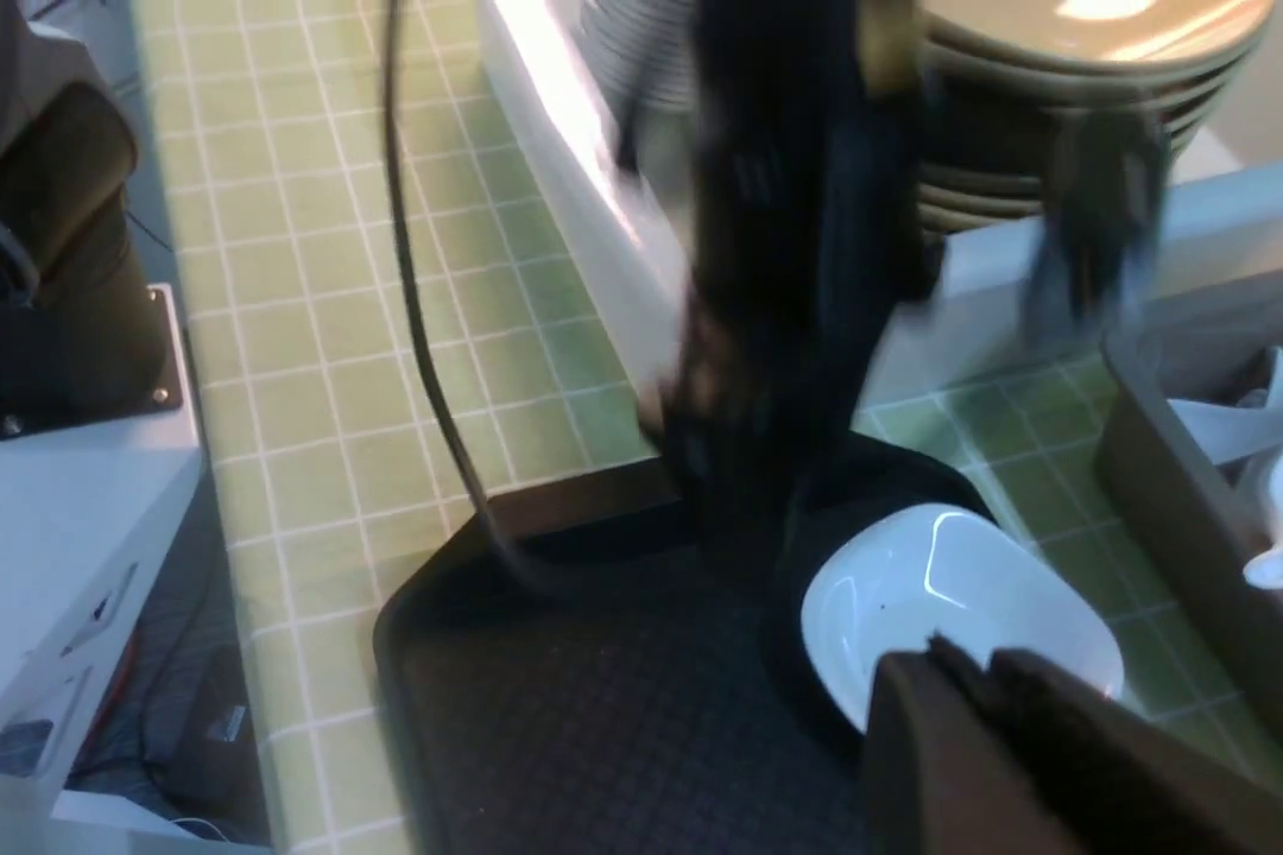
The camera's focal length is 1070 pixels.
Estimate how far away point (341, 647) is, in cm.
45.3
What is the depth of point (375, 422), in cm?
51.3
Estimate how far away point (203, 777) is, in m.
1.029
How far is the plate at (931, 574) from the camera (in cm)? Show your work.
Real size ≈ 12.3 cm
Edge pixels: (801, 631), (1076, 592)
Size in the image = √((1076 - 801)² + (631 - 592)²) = 278 px
Distance from the camera = focal length · real size / size in the image = 1070 · 12.3 / 278 = 47.3 cm
